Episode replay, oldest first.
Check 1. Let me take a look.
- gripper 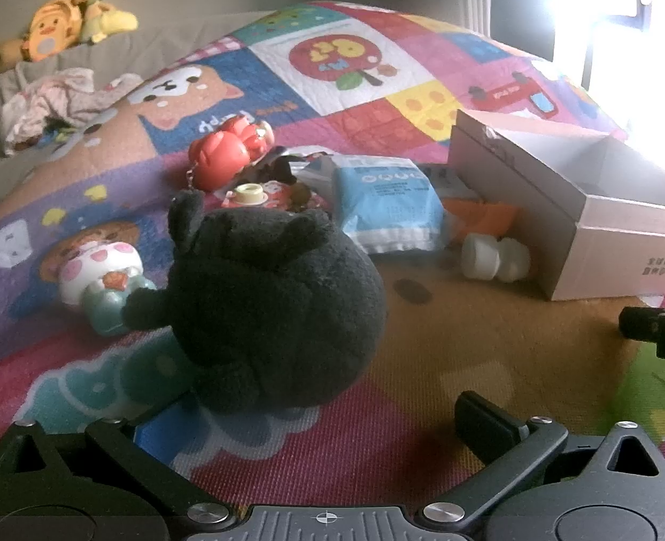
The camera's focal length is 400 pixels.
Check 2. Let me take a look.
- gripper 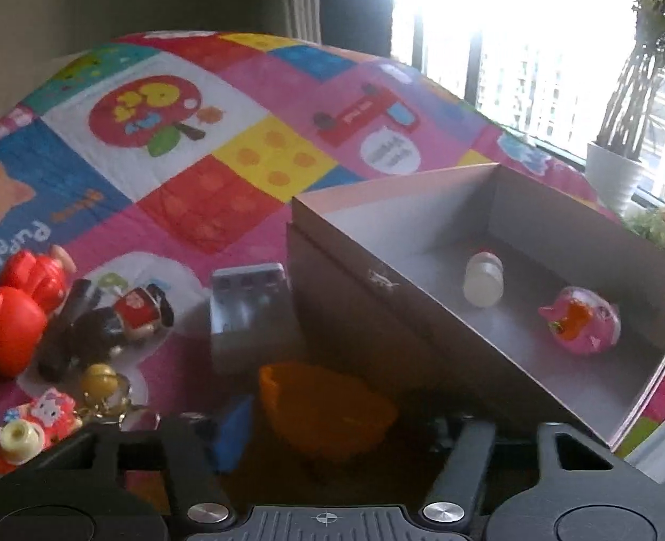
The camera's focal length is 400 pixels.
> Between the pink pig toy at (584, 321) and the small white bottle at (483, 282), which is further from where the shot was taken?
the small white bottle
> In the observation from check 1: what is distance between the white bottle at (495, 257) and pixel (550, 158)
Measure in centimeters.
20.0 centimeters
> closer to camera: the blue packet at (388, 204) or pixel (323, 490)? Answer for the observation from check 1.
pixel (323, 490)
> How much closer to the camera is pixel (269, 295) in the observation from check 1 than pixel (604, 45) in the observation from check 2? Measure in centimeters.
149.6 centimeters
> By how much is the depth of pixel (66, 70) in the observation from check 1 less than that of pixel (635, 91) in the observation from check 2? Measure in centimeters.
27.7 centimeters
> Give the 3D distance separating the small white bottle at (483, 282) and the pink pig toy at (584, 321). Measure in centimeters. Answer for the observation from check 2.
6.8 centimeters
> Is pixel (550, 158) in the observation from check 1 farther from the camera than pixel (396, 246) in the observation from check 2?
yes
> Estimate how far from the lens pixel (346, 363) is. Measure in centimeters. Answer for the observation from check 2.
20.4 centimeters
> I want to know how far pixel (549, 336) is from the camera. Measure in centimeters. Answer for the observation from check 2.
21.6 centimeters
